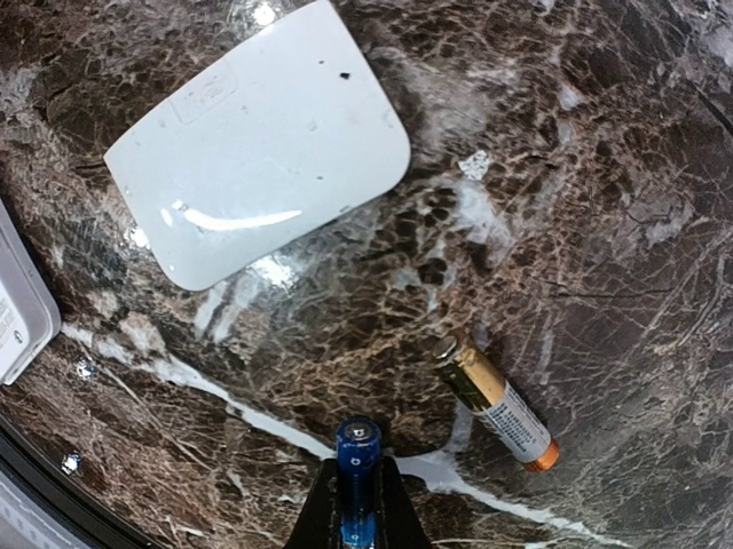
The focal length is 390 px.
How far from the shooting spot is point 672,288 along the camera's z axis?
2.86 inches

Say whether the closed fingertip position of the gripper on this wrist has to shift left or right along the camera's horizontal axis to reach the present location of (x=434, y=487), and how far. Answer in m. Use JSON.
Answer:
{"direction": "right", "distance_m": 0.021}

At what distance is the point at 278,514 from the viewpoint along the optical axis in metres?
0.10

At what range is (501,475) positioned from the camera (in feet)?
0.30

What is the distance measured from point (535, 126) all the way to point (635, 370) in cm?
6.5

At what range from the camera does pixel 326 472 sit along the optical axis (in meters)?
0.08

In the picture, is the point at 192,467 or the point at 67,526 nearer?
the point at 192,467

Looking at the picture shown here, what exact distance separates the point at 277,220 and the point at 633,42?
0.08 meters

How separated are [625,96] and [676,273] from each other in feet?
0.14

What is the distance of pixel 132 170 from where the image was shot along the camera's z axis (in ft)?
0.22

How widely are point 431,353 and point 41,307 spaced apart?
10.3 cm

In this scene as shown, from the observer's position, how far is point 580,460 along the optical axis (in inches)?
3.51

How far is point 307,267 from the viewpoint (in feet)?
0.26

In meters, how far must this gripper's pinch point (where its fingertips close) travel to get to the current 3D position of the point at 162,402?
0.06

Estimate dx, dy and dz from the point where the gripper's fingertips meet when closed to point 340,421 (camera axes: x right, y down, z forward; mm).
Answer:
(-4, -16, -3)

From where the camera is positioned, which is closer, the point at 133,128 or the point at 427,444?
the point at 133,128

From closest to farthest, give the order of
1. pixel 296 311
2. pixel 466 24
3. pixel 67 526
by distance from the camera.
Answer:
pixel 466 24
pixel 296 311
pixel 67 526

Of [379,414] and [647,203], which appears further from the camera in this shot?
[379,414]

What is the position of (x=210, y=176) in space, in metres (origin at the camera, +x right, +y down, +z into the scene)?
(-0.026, -0.018, 0.066)

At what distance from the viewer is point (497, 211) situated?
7.3cm

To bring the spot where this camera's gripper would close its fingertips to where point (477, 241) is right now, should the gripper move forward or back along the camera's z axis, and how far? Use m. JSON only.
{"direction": "back", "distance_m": 0.018}

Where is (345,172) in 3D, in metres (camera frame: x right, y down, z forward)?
(-0.002, -0.017, 0.064)

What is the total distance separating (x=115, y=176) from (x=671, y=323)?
0.13 metres

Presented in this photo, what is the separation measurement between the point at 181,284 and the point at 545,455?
89 mm

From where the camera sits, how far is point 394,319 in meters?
0.08

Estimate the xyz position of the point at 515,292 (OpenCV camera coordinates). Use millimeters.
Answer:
(33, 4, 77)

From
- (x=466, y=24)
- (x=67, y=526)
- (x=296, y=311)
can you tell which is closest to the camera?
(x=466, y=24)
